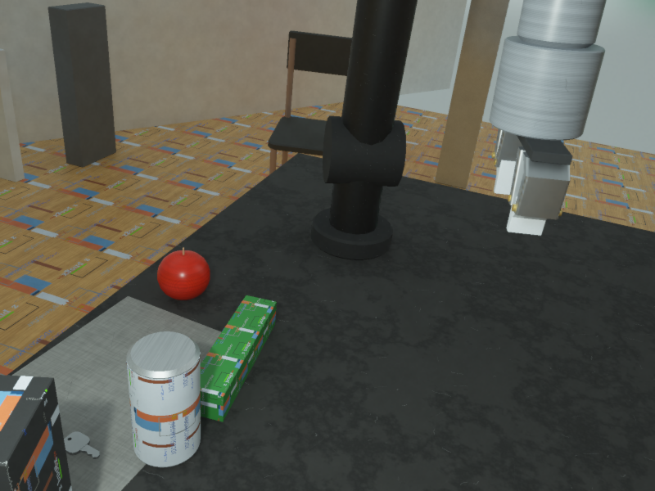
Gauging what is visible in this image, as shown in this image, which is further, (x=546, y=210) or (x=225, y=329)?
(x=225, y=329)

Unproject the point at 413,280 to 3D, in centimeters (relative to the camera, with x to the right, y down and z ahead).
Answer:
(13.7, 5.6, 93.9)

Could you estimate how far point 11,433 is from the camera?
34.3 cm

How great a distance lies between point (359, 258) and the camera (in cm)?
97.2

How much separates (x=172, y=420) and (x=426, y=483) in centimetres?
26.1

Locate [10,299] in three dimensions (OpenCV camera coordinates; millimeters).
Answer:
(-1132, 194, 2097)

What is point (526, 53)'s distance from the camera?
13.28 inches

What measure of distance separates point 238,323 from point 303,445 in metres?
0.179

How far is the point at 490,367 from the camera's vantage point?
765 mm

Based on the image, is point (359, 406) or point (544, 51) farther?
point (359, 406)

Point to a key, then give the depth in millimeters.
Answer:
[79,445], 587 millimeters

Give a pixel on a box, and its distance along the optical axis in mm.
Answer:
(234, 355), 677 mm

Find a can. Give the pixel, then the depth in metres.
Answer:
(164, 398), 0.531 metres

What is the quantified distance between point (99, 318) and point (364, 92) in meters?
0.485

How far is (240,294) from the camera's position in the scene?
856mm

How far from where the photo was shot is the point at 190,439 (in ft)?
1.886

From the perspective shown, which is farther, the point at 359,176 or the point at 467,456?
the point at 359,176

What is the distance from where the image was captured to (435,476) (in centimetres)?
60.2

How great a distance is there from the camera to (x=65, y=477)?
1.384ft

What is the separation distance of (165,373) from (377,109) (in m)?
0.518
